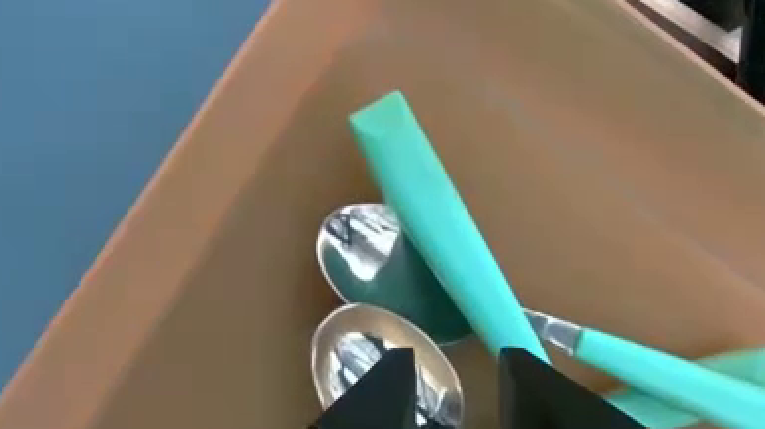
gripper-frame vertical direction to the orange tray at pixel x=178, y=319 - down
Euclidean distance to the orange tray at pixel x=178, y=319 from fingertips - 11 centimeters
